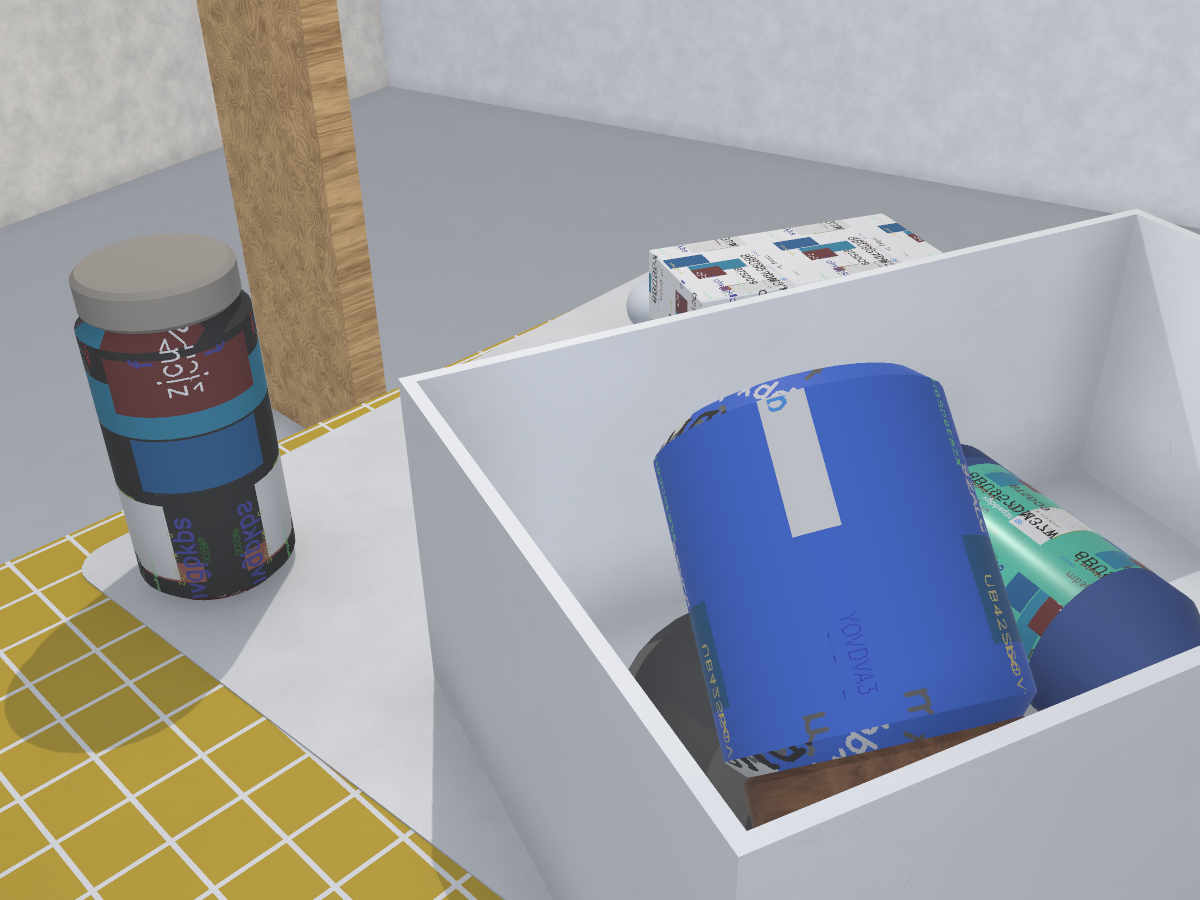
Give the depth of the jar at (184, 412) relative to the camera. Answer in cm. 42.5
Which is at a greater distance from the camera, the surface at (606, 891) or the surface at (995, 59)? surface at (995, 59)
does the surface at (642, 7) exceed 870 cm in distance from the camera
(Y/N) N.
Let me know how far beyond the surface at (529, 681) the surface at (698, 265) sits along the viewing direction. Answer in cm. 24.1
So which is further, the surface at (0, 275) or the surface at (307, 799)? surface at (0, 275)
